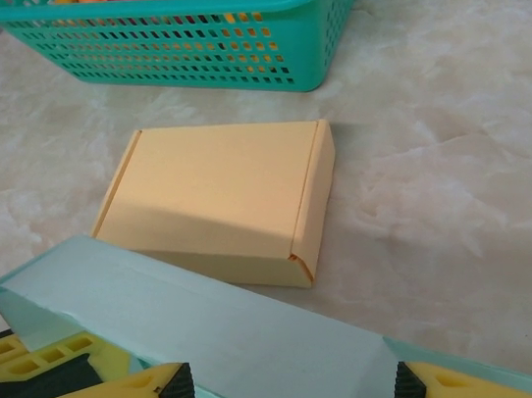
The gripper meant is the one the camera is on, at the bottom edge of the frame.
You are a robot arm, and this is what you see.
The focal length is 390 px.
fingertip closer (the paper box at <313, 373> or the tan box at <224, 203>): The paper box.
